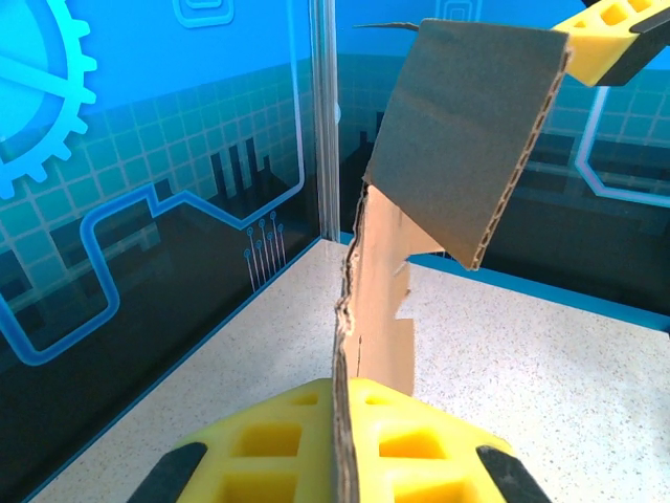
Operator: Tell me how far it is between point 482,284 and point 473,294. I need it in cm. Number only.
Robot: 4.3
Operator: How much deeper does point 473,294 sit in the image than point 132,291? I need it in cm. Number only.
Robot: 22.0
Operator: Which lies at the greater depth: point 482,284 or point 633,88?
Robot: point 482,284
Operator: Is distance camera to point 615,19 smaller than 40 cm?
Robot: Yep
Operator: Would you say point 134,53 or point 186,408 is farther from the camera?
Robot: point 186,408
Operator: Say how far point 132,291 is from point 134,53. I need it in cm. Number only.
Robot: 31.6
